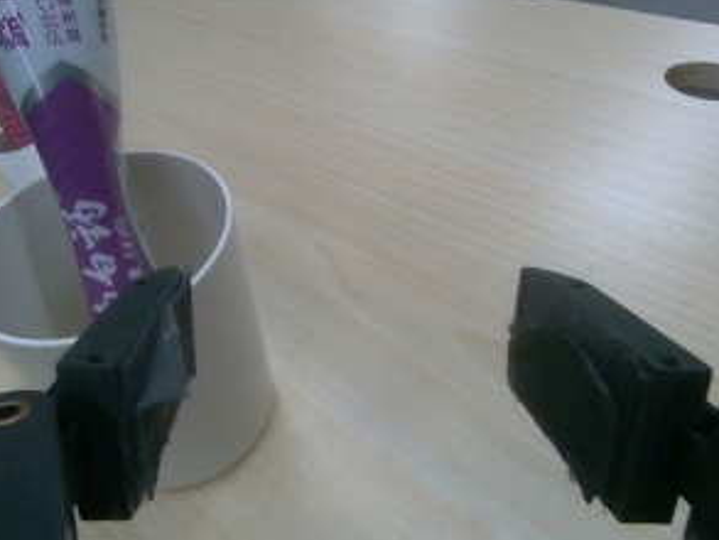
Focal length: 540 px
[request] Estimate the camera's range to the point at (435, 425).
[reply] I'd estimate 205 mm.
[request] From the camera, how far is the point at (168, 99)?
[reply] It's about 381 mm away.
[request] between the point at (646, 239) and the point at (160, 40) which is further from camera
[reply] The point at (160, 40) sits farther back.
